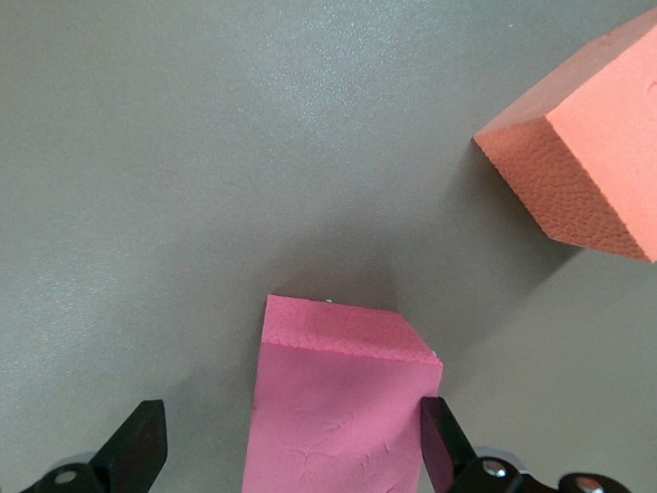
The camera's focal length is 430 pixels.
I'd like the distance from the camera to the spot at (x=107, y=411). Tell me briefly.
7.7 in from the camera.
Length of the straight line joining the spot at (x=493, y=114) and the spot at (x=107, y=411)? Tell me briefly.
approx 8.6 in
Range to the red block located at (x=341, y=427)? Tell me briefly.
5.5 in from the camera.
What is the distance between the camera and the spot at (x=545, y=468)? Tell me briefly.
The depth is 8.4 in.
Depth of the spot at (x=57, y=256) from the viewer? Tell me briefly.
It's 7.3 in away.
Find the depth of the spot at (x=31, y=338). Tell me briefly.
Somewhere near 7.5 in.
